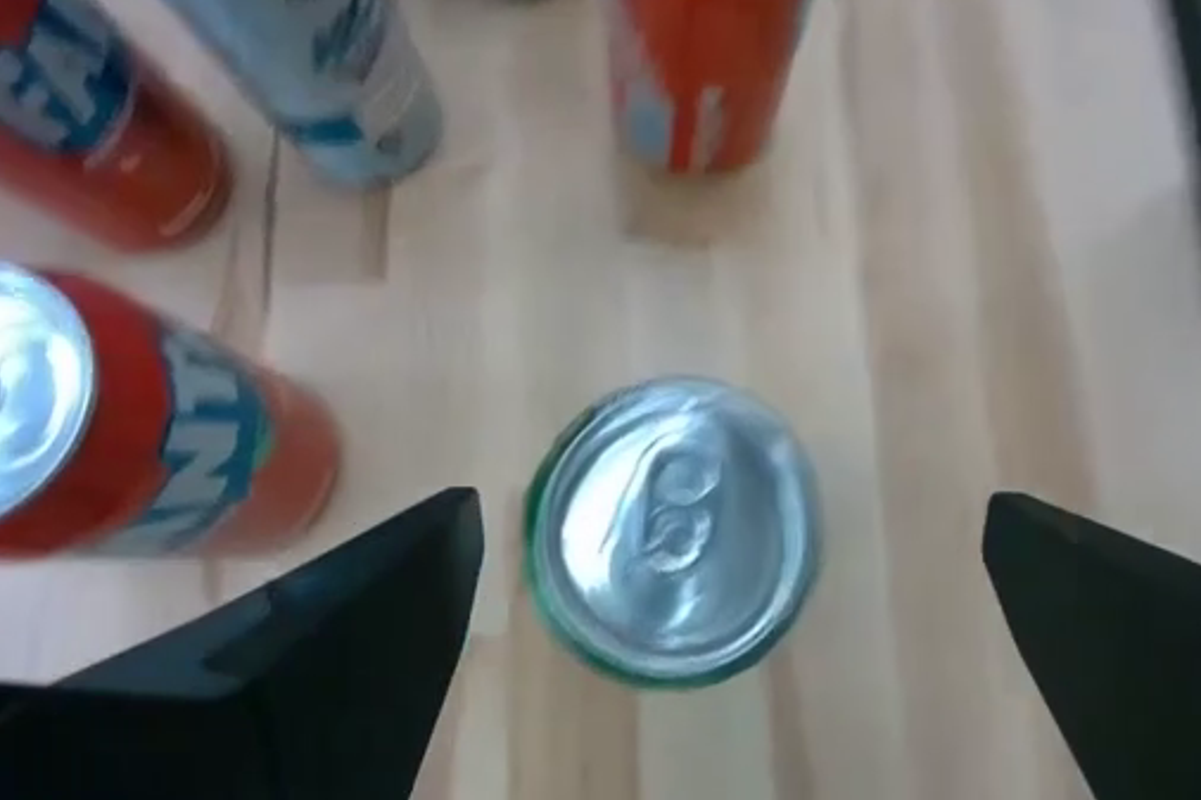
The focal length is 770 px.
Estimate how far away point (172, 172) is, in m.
0.255
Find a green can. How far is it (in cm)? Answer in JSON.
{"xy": [672, 528], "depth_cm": 14.7}
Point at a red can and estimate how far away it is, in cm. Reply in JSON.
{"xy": [46, 452], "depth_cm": 14.9}
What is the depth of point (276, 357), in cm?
27.8
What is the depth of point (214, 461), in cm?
18.8
